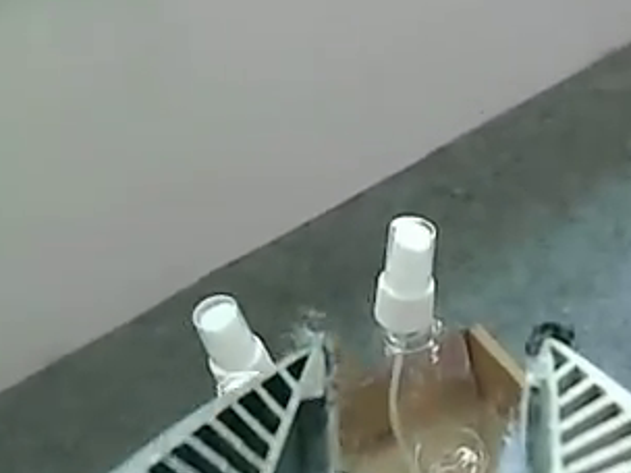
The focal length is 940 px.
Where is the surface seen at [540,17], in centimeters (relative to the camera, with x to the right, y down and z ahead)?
(14.6, -14.2, 60.0)

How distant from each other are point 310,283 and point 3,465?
0.194 m

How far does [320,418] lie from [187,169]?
1.391 feet

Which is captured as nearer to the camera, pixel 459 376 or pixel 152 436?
pixel 459 376

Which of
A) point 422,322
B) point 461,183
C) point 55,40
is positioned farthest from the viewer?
point 461,183

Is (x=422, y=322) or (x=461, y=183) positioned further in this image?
(x=461, y=183)

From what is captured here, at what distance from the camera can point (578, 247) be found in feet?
1.705

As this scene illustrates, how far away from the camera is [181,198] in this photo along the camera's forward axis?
21.48 inches

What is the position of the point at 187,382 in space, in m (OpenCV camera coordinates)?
(-0.070, 0.081, 0.522)

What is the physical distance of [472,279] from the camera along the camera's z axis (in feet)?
1.717

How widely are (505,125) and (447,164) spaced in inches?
2.04

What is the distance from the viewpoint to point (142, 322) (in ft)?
1.862

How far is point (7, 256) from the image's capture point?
1.686ft

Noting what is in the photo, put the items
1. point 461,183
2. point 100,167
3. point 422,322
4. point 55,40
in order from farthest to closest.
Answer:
1. point 461,183
2. point 100,167
3. point 55,40
4. point 422,322

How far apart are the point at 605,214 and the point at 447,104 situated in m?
0.128

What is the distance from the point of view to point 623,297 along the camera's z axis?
485 mm

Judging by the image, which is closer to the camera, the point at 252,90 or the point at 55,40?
the point at 55,40

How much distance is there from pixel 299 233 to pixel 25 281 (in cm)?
16.5

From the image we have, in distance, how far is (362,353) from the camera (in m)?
0.504

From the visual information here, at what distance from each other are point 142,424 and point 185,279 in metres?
0.101

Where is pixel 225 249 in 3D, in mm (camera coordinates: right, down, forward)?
(-55, 8, 578)

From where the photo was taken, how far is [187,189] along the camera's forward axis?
544 mm

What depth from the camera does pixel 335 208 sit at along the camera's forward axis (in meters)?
0.600
